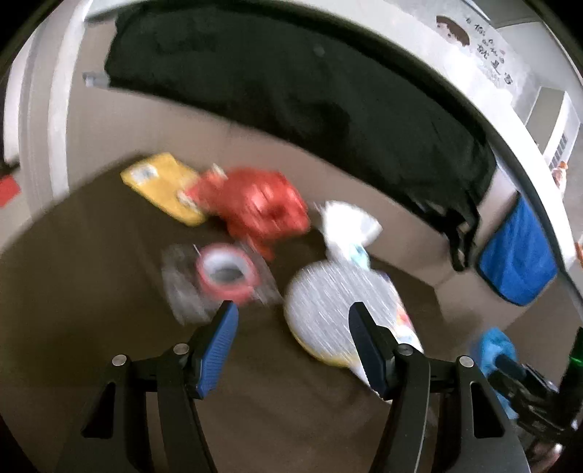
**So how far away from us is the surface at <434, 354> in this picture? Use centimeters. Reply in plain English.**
The estimated depth of the surface at <434, 354> from the camera is 23.2 cm.

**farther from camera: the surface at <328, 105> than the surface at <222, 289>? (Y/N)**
Y

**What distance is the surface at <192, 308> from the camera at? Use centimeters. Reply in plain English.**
In camera coordinates, the surface at <192, 308> has a depth of 16.2 cm.

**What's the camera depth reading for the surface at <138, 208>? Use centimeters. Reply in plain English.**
The surface at <138, 208> lies at roughly 20.8 cm from the camera.

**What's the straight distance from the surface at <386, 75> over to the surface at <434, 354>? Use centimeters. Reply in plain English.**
The vector from the surface at <386, 75> to the surface at <434, 354> has a length of 35.9 cm.

